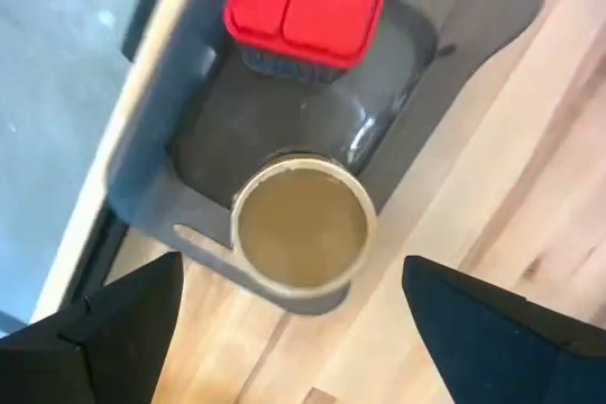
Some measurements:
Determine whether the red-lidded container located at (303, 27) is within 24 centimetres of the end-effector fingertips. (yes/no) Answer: yes
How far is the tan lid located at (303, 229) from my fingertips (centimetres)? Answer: Around 4.2 centimetres, I'd say.
